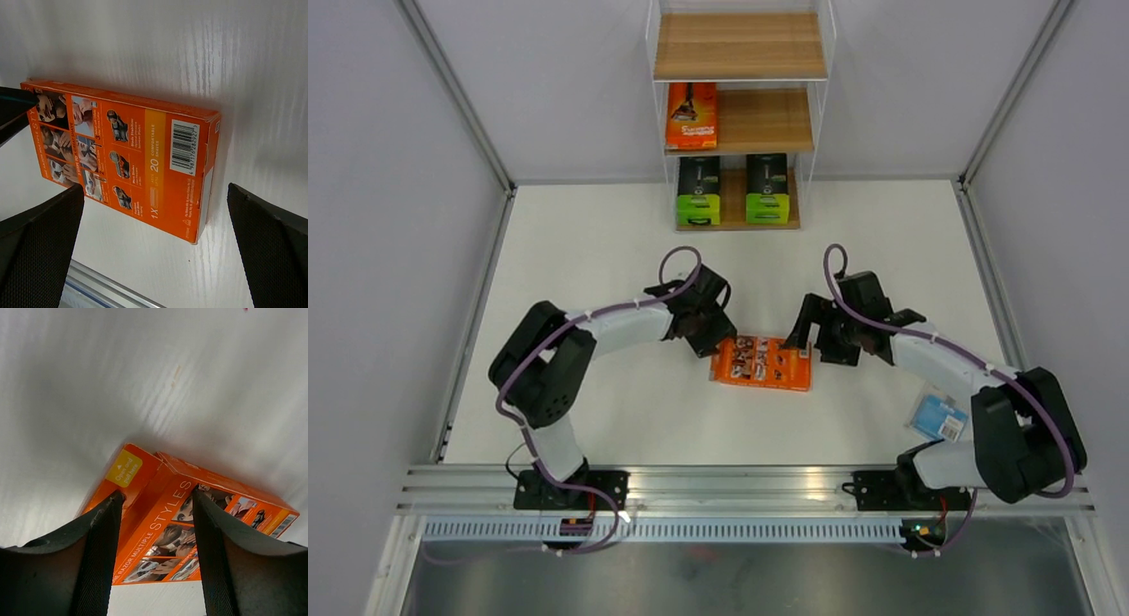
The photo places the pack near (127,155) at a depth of 18.4 cm.
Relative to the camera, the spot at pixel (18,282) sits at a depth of 8.0 cm.
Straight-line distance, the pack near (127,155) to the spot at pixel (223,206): 8.2 cm.
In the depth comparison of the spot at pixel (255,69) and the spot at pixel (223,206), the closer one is the spot at pixel (255,69).
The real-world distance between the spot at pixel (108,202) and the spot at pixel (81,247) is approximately 15.3 cm.
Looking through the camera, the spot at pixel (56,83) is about 21.8 cm away.
